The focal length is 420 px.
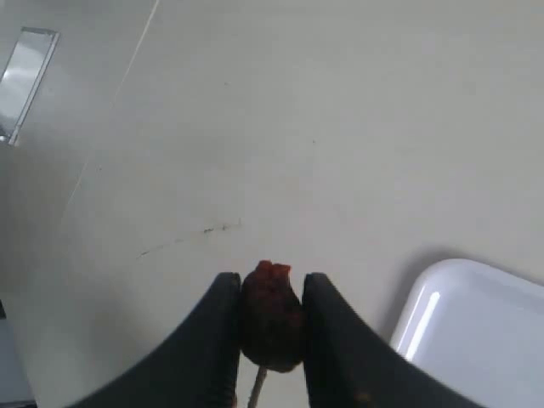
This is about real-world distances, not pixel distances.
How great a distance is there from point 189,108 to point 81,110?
35.4cm

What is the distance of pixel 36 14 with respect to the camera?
1237 millimetres

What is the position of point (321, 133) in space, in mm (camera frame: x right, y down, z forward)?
(46, -49, 380)

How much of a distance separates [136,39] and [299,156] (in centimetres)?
47.0

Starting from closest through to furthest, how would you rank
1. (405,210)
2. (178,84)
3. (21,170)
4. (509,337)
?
1. (509,337)
2. (405,210)
3. (178,84)
4. (21,170)

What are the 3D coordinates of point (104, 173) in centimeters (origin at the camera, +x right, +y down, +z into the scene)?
(-25.7, -2.1, 65.1)

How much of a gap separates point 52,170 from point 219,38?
463 millimetres

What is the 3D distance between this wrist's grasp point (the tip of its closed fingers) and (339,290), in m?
0.214

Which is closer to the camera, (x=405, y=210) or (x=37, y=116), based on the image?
(x=405, y=210)

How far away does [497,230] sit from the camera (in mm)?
262

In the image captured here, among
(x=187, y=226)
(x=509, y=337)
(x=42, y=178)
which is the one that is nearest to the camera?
(x=509, y=337)

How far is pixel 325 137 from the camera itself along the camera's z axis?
377 millimetres

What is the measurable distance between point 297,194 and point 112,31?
60.8 cm

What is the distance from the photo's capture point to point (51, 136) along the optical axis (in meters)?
0.860

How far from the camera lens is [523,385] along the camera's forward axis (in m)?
0.230

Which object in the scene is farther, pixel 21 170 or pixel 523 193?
pixel 21 170

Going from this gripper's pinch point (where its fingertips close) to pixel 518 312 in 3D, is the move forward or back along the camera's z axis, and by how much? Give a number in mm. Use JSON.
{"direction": "forward", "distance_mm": 122}

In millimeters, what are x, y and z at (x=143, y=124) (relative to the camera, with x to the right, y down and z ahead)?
(-186, -92, 613)

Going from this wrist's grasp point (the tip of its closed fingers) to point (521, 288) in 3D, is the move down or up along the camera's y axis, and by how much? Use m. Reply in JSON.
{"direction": "down", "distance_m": 0.026}

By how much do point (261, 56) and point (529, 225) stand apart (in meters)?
0.324

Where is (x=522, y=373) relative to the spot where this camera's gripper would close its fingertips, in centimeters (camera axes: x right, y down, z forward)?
(13.9, 7.0, 11.2)

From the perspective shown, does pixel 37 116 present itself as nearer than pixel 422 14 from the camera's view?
No

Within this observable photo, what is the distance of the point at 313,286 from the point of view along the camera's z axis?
10.6 cm

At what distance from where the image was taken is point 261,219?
1.308 feet

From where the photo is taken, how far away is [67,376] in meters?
0.550

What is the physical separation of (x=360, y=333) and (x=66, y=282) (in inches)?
25.26

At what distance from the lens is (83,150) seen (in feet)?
2.391
